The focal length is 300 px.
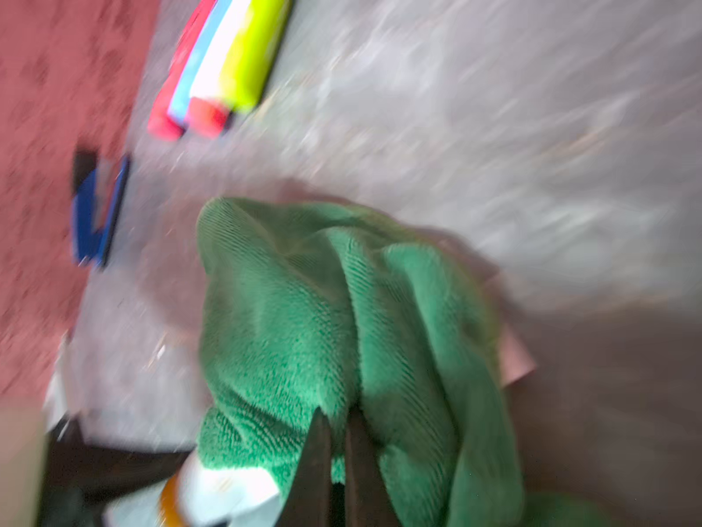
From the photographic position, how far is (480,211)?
110 millimetres

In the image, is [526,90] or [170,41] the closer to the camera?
[526,90]

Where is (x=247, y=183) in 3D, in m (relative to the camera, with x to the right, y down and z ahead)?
(-0.076, -0.055, 0.212)

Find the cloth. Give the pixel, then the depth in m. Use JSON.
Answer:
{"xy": [311, 319], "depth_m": 0.101}

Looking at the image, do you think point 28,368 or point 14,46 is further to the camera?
point 28,368

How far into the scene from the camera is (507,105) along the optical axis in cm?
11.0

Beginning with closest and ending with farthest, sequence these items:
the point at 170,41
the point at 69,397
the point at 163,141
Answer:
the point at 163,141 → the point at 170,41 → the point at 69,397

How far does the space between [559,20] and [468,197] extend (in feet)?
0.20

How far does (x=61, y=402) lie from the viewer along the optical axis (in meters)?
0.45

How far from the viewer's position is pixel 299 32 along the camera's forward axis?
20.1cm

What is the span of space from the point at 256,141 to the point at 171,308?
0.16 m

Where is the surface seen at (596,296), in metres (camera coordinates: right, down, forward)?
(0.070, 0.009, 0.088)

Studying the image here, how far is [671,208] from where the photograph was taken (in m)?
0.08

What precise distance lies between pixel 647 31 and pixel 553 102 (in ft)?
0.09

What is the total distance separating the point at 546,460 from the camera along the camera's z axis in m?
0.09

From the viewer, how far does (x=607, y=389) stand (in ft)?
0.28

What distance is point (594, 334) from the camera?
0.285ft

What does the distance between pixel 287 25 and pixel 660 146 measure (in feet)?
0.74
